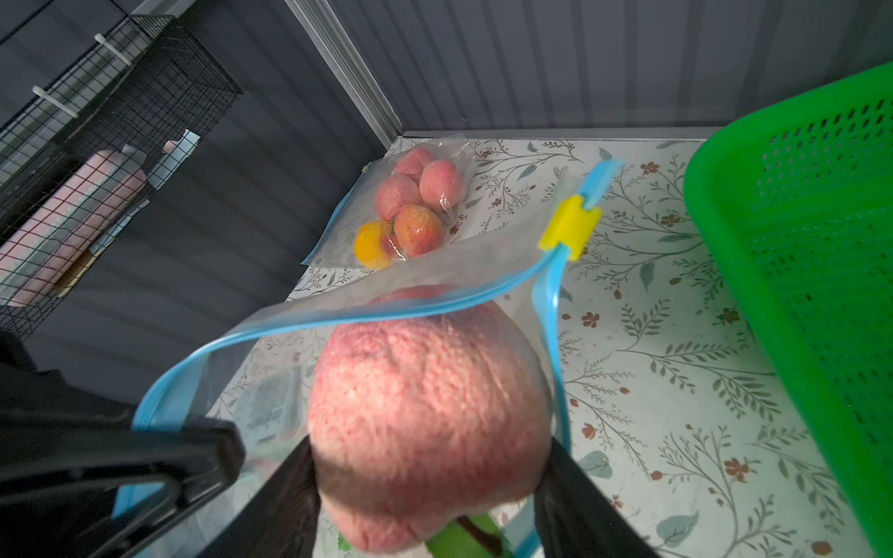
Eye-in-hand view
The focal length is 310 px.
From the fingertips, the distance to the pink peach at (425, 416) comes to 3 centimetres.
